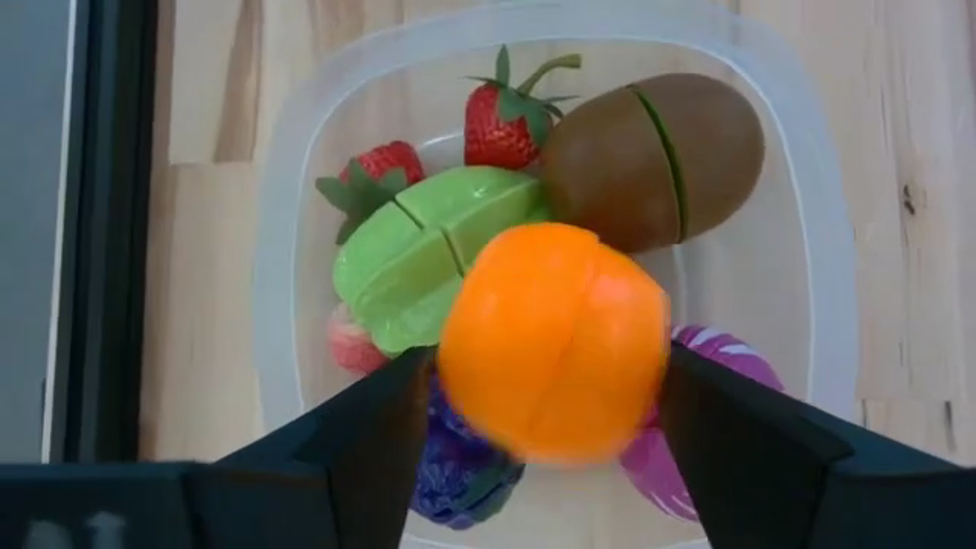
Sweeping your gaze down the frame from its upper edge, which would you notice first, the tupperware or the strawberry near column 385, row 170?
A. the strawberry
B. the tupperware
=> A
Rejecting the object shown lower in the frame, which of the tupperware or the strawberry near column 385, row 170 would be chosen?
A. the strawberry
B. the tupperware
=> A
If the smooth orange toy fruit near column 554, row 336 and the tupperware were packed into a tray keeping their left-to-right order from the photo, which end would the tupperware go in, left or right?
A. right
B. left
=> A
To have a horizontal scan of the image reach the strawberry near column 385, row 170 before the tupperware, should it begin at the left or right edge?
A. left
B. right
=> A
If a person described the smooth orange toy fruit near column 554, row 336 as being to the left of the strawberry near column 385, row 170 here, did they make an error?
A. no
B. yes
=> B
